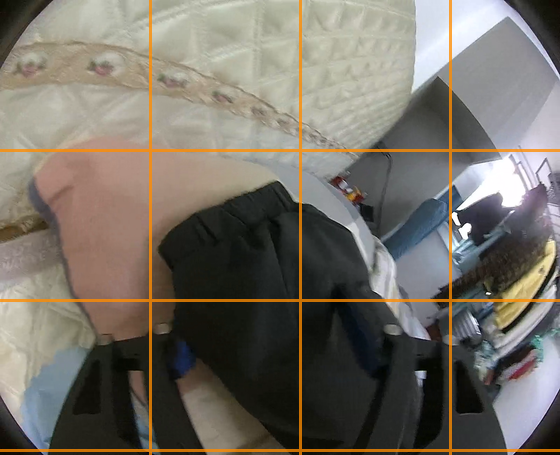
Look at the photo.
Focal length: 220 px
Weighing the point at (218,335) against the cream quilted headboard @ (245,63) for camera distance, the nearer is the point at (218,335).
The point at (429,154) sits 89.6 cm from the camera.
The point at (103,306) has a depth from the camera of 8.1 cm.
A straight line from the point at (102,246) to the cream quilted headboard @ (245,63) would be 16.7 cm long.
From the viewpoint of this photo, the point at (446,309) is 167.7 cm away.
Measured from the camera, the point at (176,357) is 6.3 cm away.
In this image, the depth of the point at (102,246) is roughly 8.8 cm.
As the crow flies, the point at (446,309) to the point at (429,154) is 179.9 cm.
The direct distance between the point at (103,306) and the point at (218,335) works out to 7.1 cm.
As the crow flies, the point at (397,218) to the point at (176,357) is 120.0 cm.
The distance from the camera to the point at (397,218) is 104.1 cm.
